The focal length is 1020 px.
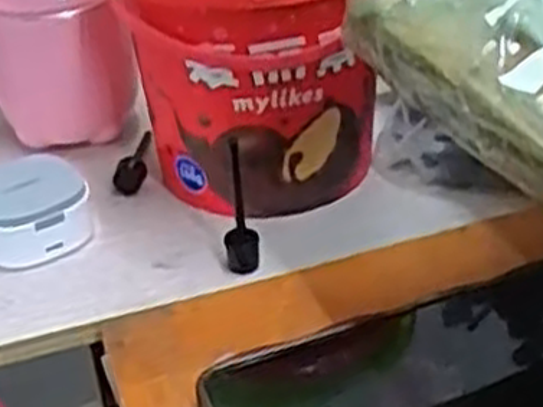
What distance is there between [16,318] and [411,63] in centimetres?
21.1

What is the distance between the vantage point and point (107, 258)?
0.46 m

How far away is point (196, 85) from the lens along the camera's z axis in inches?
17.37

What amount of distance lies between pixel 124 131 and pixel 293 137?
12.8 cm

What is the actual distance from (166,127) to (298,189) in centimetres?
6.8

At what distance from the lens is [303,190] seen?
18.79 inches

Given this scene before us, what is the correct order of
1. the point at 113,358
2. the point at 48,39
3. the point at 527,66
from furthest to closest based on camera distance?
1. the point at 48,39
2. the point at 113,358
3. the point at 527,66

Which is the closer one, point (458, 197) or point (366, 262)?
point (366, 262)

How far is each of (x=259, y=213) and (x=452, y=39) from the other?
189mm

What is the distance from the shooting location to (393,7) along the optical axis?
33.2 centimetres

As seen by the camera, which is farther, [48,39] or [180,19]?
[48,39]

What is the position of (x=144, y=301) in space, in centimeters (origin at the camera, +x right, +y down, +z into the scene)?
(-5.3, 4.1, 43.1)

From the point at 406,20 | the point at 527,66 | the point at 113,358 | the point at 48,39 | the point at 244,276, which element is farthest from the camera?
the point at 48,39

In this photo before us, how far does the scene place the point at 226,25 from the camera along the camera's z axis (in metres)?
0.42

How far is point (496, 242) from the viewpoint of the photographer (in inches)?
17.07

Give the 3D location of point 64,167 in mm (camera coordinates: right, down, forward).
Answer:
(-98, -17, 478)

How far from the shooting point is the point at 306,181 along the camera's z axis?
1.556 ft

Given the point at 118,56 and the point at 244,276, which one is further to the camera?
the point at 118,56

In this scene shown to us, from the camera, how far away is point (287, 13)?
41.7cm

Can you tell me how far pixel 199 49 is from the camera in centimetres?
42.8

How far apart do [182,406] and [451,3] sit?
172 mm

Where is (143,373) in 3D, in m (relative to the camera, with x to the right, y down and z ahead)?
(-0.049, 0.065, 0.395)

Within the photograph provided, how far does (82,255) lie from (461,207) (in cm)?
17.8
